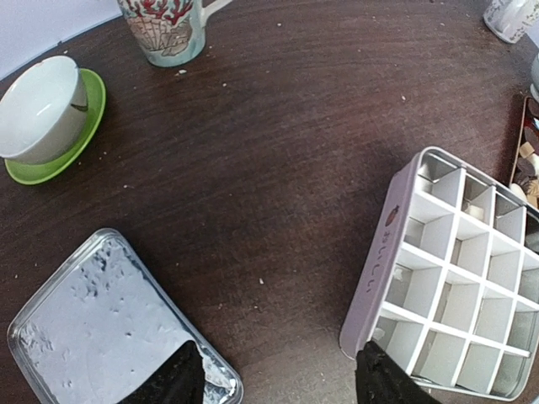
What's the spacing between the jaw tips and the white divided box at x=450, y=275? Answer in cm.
around 17.7 centimetres
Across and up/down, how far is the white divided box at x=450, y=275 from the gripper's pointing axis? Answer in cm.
right 14.0 centimetres; down 4.4 centimetres
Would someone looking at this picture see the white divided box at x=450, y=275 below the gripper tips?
no
